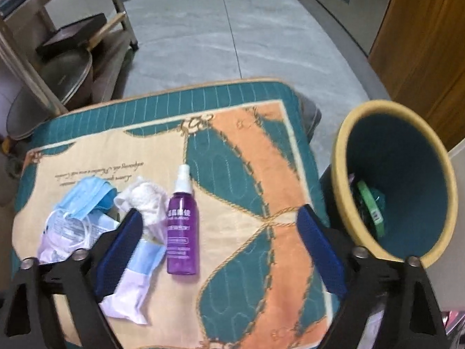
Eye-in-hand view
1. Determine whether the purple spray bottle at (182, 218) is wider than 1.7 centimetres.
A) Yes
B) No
A
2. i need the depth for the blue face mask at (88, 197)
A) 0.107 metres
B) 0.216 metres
B
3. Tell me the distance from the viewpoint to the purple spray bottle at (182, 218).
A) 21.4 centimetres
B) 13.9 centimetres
A
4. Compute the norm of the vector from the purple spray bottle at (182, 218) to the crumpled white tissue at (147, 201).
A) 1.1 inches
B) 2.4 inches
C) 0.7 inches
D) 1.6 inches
D
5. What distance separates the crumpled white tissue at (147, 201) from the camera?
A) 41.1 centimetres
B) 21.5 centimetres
B
